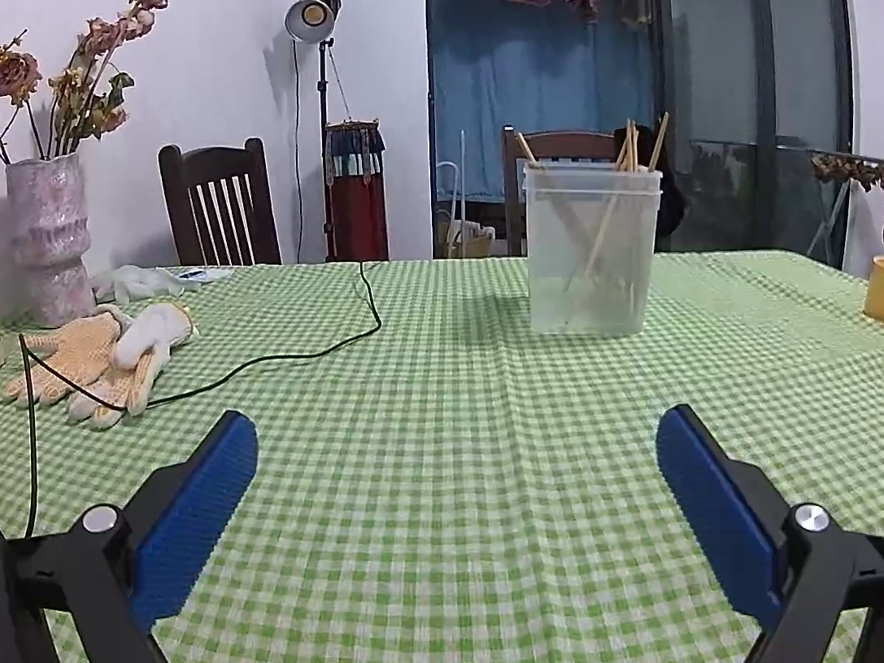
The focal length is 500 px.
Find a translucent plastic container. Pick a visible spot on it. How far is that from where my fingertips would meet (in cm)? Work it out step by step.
Where the fingertips would meet: pixel (452, 405), depth: about 13.1 cm
Translucent plastic container: pixel (592, 255), depth: about 50.9 cm
Ahead = object depth - fingertip depth = 50.9 - 13.1 = 37.8 cm
Right of the fingertips: about 14.6 cm
Down from the fingertips: about -5.5 cm
Straight-line distance = sqrt(ahead^2 + right^2 + down^2) = sqrt(37.8^2 + 14.6^2 + (-5.5)^2) = 40.9 cm
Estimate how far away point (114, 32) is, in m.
0.614
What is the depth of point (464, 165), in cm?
330.1
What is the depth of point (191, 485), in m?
0.083
